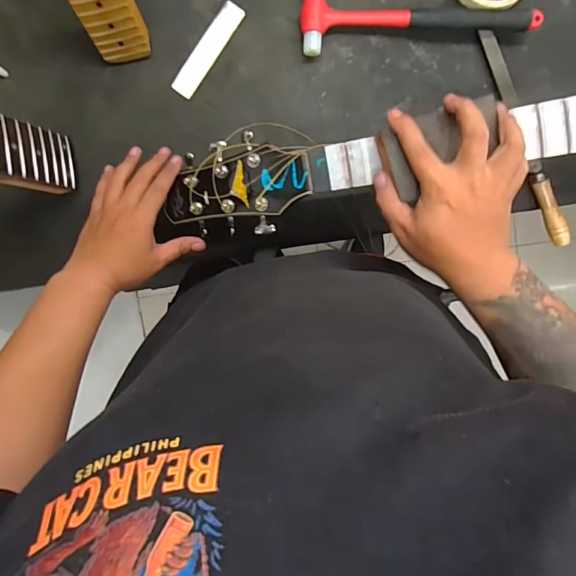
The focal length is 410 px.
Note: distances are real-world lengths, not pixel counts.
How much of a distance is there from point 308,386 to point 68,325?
0.843 ft

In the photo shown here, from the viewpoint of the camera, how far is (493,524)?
146 mm

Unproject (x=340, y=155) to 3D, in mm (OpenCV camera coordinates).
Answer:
(51, -130, 391)

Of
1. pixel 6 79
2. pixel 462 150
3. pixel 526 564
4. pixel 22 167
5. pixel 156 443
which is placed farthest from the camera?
pixel 6 79

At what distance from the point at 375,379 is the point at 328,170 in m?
0.243

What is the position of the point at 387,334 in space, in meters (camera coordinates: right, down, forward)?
(0.058, 0.026, 0.250)

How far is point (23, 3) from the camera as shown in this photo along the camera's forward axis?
0.427 m

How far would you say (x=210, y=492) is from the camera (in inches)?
5.59

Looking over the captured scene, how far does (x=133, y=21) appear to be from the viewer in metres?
0.395

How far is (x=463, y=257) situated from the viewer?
35.4 centimetres

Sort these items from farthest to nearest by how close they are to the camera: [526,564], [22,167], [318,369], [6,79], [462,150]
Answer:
[6,79] → [22,167] → [462,150] → [318,369] → [526,564]

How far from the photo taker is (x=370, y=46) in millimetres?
465

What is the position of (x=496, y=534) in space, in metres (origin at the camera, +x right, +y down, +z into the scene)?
(0.065, 0.076, 0.143)

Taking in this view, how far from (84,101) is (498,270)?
1.566 ft

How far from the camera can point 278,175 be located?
0.404 m

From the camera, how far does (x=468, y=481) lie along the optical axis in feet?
0.524

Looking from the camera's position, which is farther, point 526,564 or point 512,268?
point 512,268

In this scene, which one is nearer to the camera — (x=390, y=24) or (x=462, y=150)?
(x=462, y=150)

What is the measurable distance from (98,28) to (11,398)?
369 millimetres

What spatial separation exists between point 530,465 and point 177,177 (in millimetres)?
380

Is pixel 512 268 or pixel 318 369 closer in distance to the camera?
pixel 318 369

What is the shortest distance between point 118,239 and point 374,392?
0.309 metres

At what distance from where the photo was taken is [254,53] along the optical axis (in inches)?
18.11
